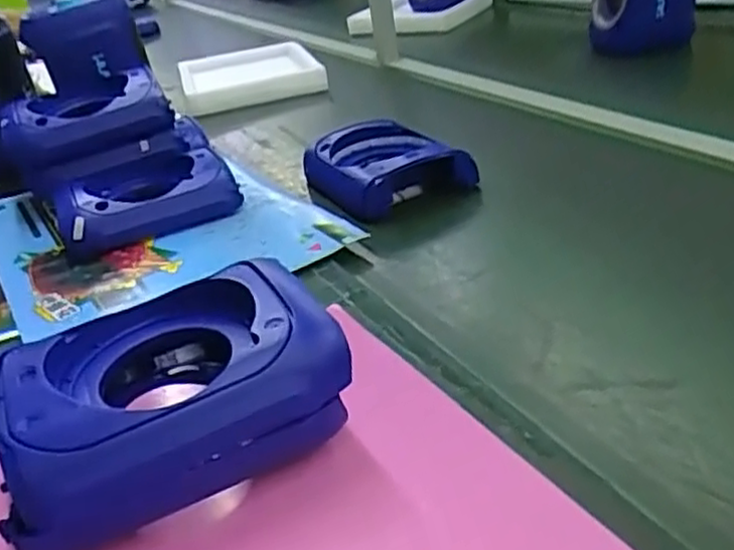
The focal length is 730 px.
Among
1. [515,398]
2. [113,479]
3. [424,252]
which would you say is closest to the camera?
[113,479]

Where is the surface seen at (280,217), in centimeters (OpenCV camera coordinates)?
(-11.0, -7.3, 92.6)

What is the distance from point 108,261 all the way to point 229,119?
2.574 feet

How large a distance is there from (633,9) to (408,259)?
1056 millimetres

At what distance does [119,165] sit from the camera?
1053 mm

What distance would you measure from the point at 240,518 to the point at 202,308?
0.530 ft

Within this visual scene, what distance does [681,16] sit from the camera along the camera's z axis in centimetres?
156.4

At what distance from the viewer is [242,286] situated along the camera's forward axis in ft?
1.808

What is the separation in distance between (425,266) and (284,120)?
34.22 inches

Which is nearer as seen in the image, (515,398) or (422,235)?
(515,398)

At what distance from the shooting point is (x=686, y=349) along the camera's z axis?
3.619ft

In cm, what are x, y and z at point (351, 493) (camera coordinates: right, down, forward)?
(-1.1, 15.6, 51.9)

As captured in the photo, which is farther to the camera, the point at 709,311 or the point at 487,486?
the point at 709,311

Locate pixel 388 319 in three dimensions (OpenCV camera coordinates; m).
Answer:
(0.020, 0.042, 0.694)

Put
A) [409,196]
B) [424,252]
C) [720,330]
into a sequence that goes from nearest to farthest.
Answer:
[424,252], [409,196], [720,330]

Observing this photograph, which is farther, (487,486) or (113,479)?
(487,486)

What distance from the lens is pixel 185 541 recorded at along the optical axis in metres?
0.477

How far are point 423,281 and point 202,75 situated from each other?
1381 mm

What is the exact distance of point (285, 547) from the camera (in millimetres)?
497

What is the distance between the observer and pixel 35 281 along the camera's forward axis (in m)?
0.895

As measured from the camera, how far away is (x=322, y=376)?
49.3 cm

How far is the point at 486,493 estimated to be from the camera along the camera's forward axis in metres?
0.525

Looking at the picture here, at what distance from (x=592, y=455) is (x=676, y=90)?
148.7 cm
